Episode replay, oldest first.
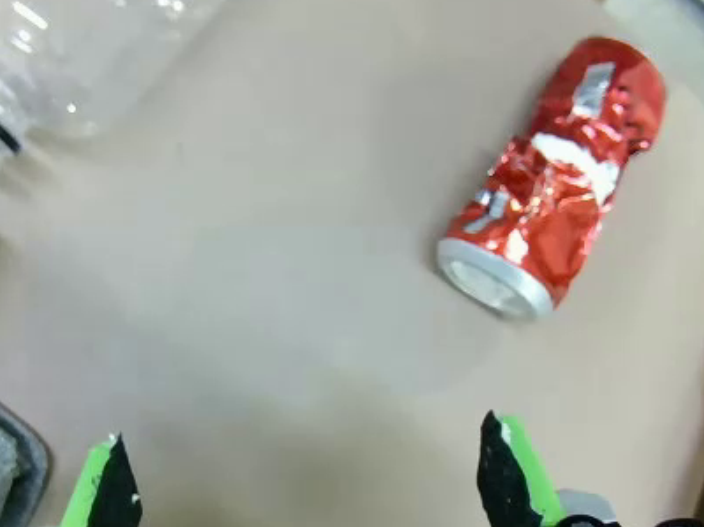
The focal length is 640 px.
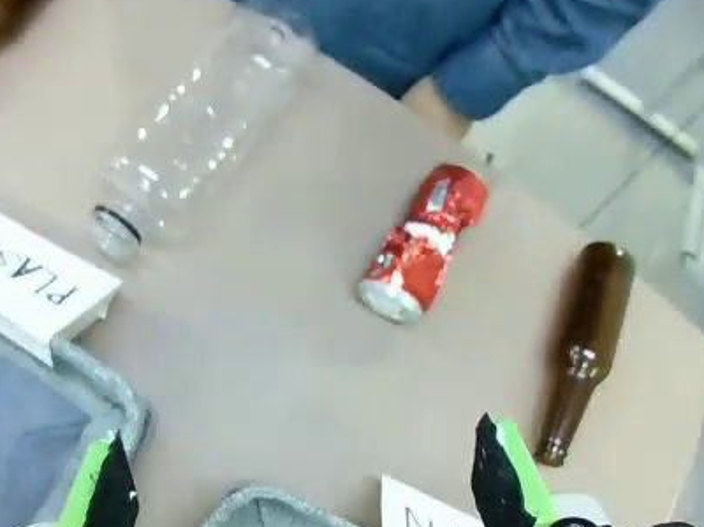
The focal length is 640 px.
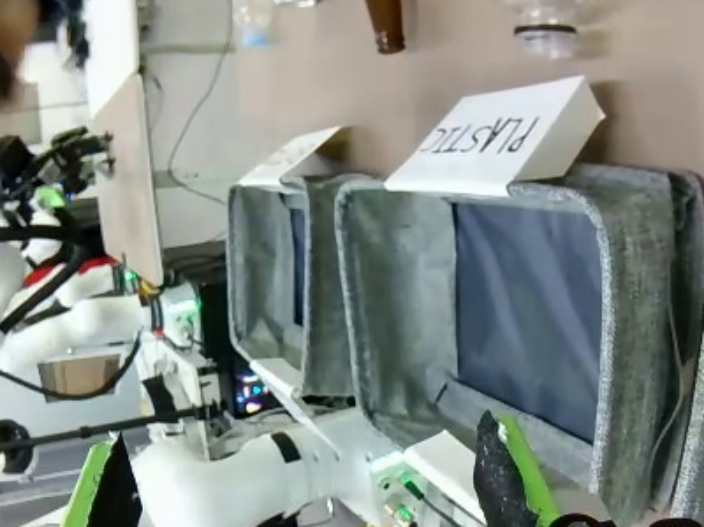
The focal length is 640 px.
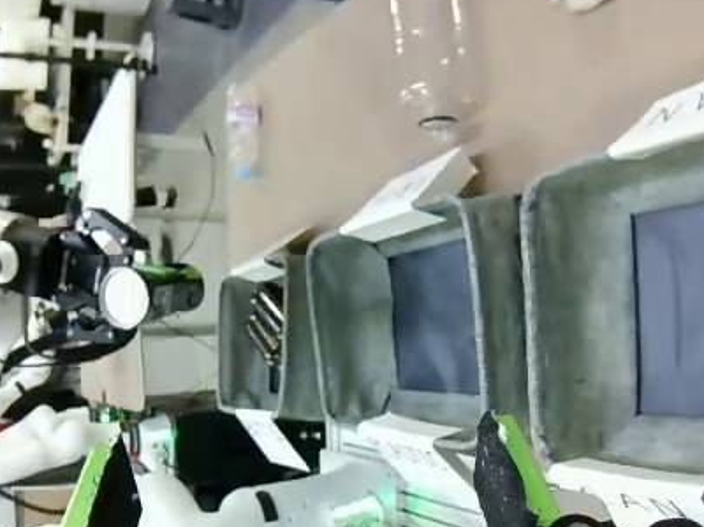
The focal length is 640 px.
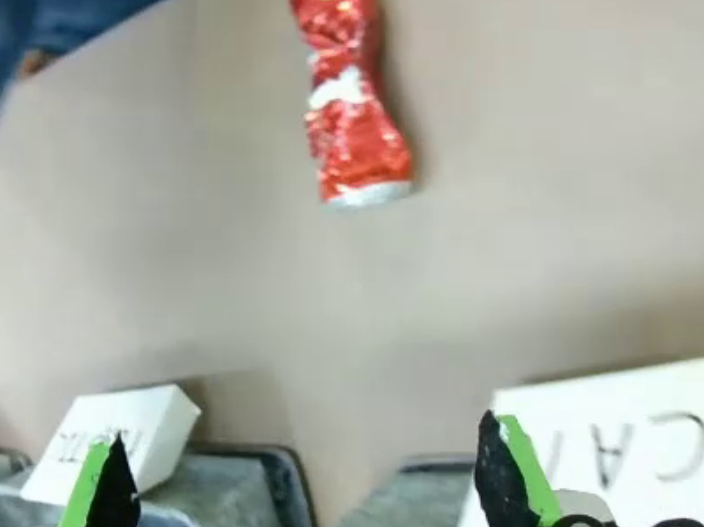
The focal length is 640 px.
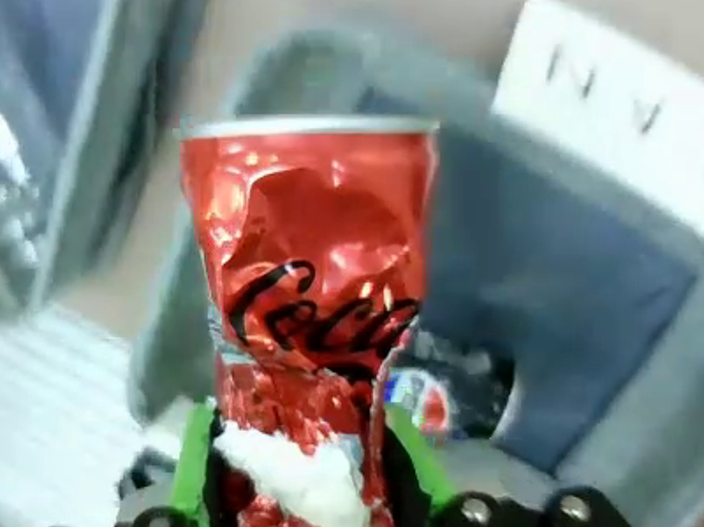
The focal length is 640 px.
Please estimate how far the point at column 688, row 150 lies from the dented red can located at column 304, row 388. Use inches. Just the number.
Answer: 8.3
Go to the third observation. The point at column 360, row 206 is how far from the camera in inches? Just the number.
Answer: 20.9
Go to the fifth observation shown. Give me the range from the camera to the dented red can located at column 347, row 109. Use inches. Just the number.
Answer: 13.1
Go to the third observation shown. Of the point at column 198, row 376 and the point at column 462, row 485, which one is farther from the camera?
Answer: point at column 198, row 376
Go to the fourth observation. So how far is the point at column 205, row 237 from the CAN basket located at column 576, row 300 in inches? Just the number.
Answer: 83.4
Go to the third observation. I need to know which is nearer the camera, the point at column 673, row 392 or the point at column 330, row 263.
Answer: point at column 673, row 392
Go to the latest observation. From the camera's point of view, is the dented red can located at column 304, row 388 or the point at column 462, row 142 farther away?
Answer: point at column 462, row 142
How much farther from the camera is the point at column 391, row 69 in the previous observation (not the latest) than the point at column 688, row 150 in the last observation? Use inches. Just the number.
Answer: 4.8
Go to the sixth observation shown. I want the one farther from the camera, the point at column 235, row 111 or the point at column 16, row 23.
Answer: point at column 16, row 23
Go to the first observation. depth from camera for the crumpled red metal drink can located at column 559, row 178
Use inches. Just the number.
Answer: 9.4
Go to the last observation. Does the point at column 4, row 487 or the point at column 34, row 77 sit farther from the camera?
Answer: point at column 4, row 487
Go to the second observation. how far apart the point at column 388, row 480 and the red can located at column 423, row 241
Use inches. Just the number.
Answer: 6.8
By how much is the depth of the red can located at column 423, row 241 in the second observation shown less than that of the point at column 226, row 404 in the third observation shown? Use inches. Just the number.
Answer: 61.8
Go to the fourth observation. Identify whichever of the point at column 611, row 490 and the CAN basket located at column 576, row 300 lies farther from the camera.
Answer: CAN basket located at column 576, row 300
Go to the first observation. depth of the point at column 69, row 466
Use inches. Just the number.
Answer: 8.8
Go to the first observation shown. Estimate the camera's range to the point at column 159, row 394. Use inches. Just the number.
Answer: 9.3
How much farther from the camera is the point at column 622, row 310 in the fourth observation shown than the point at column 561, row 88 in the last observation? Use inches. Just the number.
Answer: 9.7
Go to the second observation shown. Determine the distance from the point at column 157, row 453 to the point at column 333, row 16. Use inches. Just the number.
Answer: 15.7
